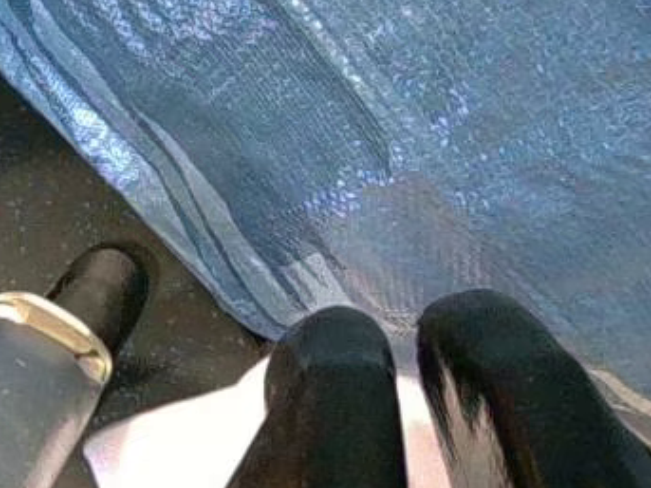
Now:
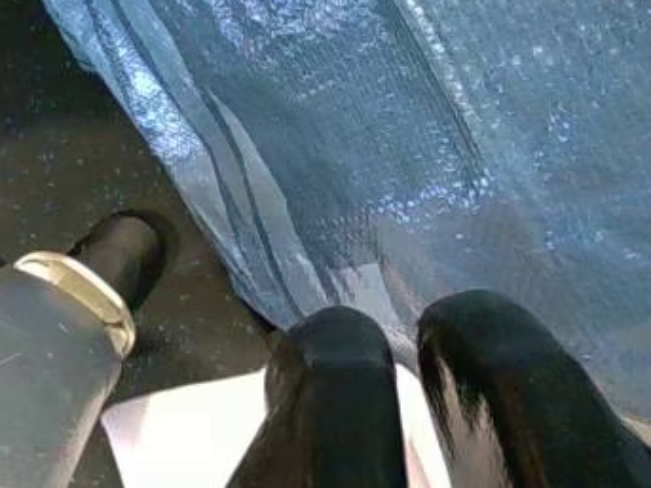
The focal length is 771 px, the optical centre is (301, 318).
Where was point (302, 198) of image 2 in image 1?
[238, 200]
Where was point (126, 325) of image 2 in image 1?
[101, 353]
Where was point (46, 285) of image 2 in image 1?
[5, 324]
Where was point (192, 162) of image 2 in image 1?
[142, 183]
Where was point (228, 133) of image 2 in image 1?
[164, 148]
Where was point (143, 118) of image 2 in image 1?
[87, 147]
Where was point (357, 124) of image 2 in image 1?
[266, 116]
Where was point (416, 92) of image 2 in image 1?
[309, 73]
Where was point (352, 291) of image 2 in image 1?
[305, 285]
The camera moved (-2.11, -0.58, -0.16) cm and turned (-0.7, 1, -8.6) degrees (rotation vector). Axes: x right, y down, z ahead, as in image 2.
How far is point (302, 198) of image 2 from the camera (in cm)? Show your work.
Match in image 1: (238, 200)
Lens distortion: small
Corrected for the turn = (238, 200) rotated by (0.7, -1, 8.6) degrees = (243, 181)
Parallax in x = 243 − 302 = -59 px
Pixels from centre = 243 − 301 = -58 px
Depth = (focal length × move right − pixels from centre × move ahead) / parallax = (771 × (-2.11) − (-58) × (-0.16)) / (-59) = (-1626.81 − 9.28) / (-59) = -1636.09 / (-59) = 27.7 cm
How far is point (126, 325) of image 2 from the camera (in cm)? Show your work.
Match in image 1: (101, 353)
Lens distortion: small
Corrected for the turn = (101, 353) rotated by (0.7, -1, 8.6) degrees = (84, 312)
Parallax in x = 84 − 126 = -42 px
Pixels from centre = 84 − 301 = -217 px
Depth = (focal length × move right − pixels from centre × move ahead) / parallax = (771 × (-2.11) − (-217) × (-0.16)) / (-42) = (-1626.81 − 34.72) / (-42) = -1661.53 / (-42) = 39.6 cm
